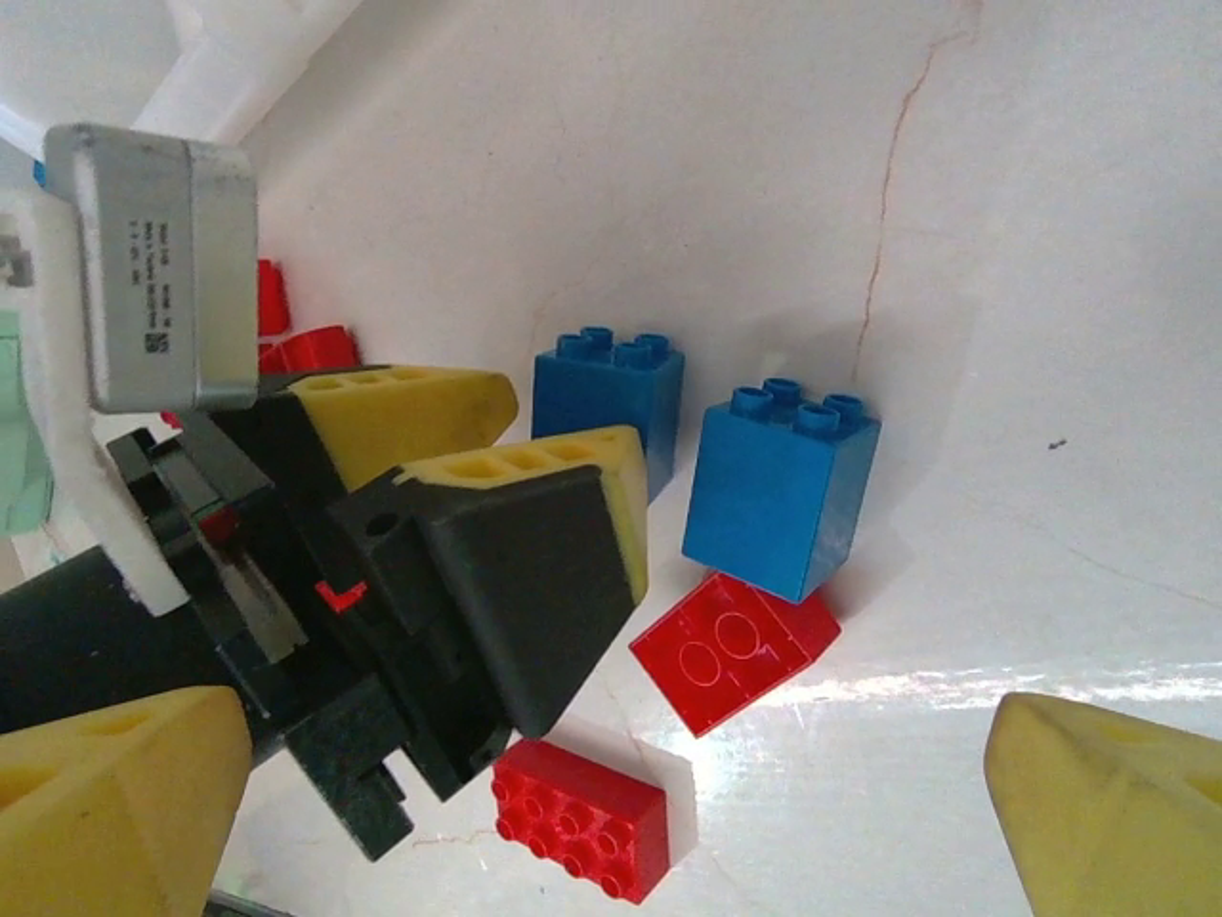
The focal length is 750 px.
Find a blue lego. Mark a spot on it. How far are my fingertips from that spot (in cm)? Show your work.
Where the fingertips would meet: at (618, 727), depth ≈ 9.4 cm
Blue lego: at (783, 463), depth ≈ 16.4 cm
Ahead = object depth − fingertip depth = 16.4 − 9.4 = 7.0 cm
Right of the fingertips ≈ 3.7 cm
Down from the fingertips ≈ -3.3 cm
Total distance = √(ahead² + right² + down²) = √(7.0² + 3.7² + (-3.3)²) = 8.6 cm
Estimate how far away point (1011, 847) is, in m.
0.090
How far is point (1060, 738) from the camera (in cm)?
8.0
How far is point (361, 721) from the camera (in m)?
0.130
